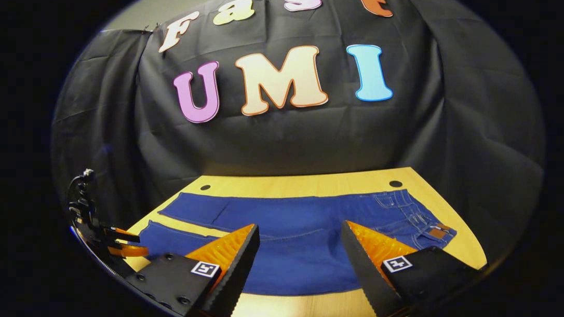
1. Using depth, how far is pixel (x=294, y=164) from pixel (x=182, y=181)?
about 682 millimetres
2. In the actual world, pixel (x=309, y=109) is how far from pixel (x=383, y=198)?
about 458 millimetres
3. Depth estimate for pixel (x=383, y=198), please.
about 444 millimetres
